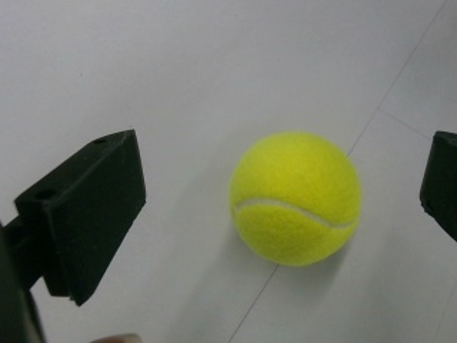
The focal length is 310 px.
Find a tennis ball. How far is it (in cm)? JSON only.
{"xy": [294, 197], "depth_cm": 12.8}
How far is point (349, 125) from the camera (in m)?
0.221
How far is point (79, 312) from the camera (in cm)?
15.6
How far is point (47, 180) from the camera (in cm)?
6.6
